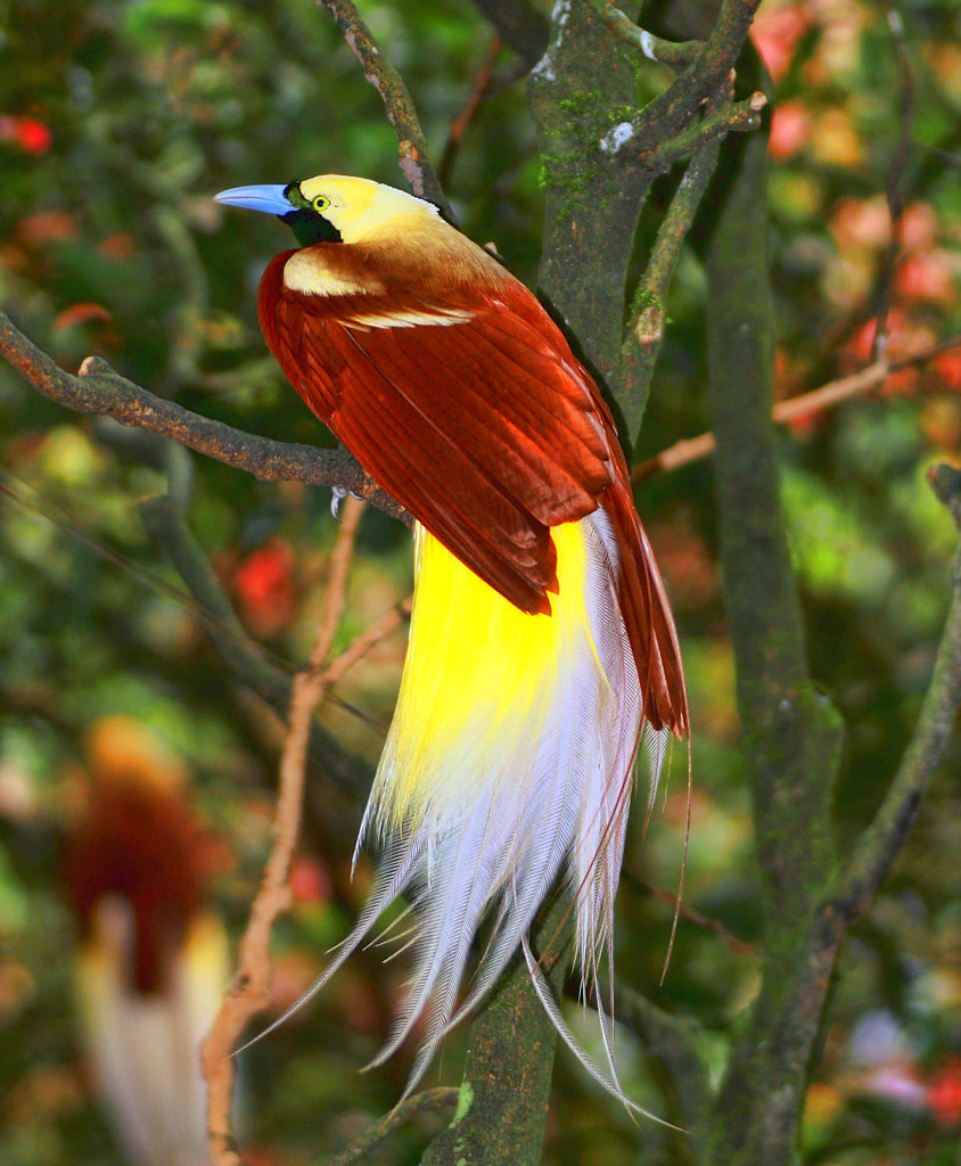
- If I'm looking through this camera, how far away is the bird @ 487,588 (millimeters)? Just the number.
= 894
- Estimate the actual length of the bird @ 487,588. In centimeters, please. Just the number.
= 41.0
